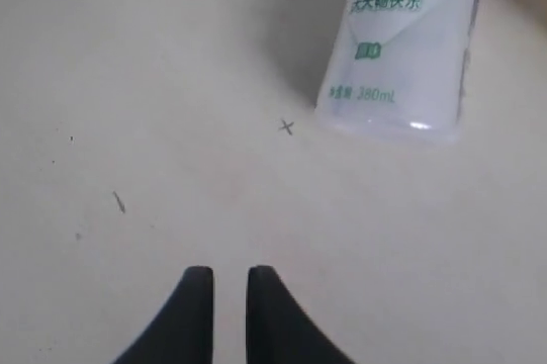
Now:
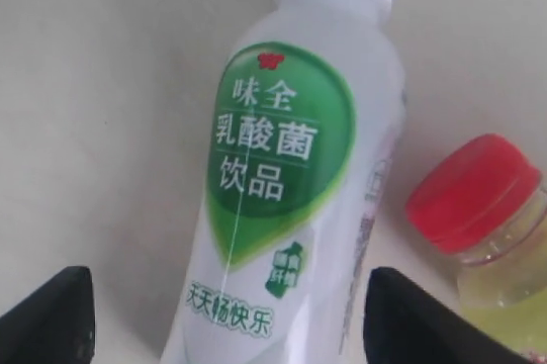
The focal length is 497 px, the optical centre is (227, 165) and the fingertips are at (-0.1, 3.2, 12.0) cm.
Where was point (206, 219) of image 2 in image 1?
out of view
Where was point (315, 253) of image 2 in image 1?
out of view
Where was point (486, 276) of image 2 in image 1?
out of view
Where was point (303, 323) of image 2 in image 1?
[445, 0]
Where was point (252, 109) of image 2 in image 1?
out of view
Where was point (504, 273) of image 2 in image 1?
out of view
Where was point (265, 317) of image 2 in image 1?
out of view
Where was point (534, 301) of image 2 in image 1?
out of view
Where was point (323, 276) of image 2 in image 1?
out of view
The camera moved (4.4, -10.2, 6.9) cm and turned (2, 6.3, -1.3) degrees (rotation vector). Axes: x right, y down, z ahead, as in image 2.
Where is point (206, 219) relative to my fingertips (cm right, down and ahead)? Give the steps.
Same point in image 1: out of view, so can't triangulate
Depth ≈ 15.7 cm
Right of the camera = (x − centre x) × depth / focal length = (206 − 227) × 15.7 / 497 = -0.7 cm
Down from the camera = (y − centre y) × depth / focal length = (219 − 165) × 15.7 / 497 = 1.7 cm
From the fingertips = (right, down, depth) − fingertips = (-0.7, 1.7, 15.7) − (-0.1, 3.2, 12.0) = (-0.6, -1.5, 3.7) cm
Between the fingers? no
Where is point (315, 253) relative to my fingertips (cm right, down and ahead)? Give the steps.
Same point in image 1: out of view, so can't triangulate
Depth ≈ 14.2 cm
Right of the camera = (x − centre x) × depth / focal length = (315 − 227) × 14.2 / 497 = 2.5 cm
Down from the camera = (y − centre y) × depth / focal length = (253 − 165) × 14.2 / 497 = 2.5 cm
From the fingertips = (right, down, depth) − fingertips = (2.5, 2.5, 14.2) − (-0.1, 3.2, 12.0) = (2.6, -0.7, 2.2) cm
Between the fingers? no
